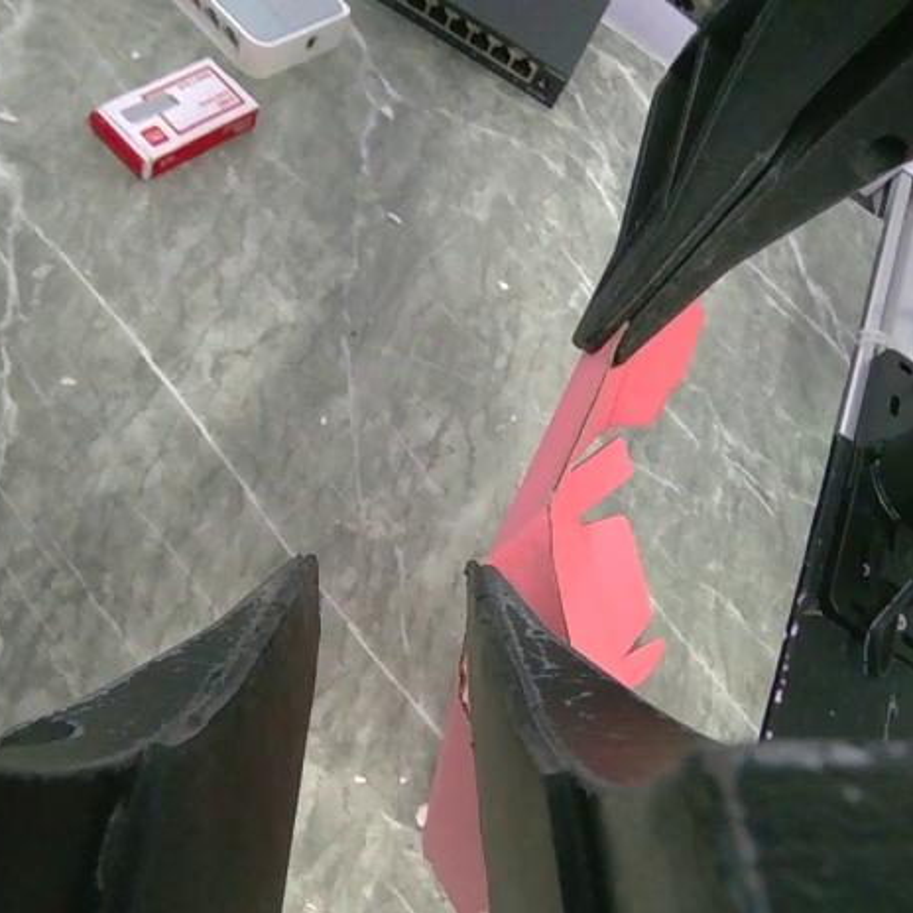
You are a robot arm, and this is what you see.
What horizontal direction, left or right, takes the small red-and-white carton at [170, 119] to the black box at [524, 38] in this picture?
Answer:
right
Does the small red-and-white carton at [170, 119] measure over 10 cm across?
Answer:
nope
